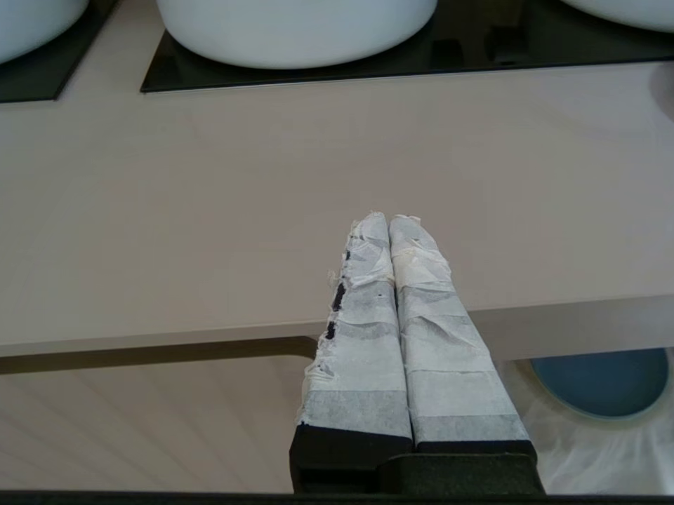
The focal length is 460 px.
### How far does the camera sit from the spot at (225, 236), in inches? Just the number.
12.5

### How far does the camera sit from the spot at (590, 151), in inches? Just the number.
14.1

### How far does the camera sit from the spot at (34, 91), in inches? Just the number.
17.3

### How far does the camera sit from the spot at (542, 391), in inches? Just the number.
25.5

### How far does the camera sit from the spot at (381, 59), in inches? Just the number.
17.7

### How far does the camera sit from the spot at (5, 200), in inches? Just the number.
13.9

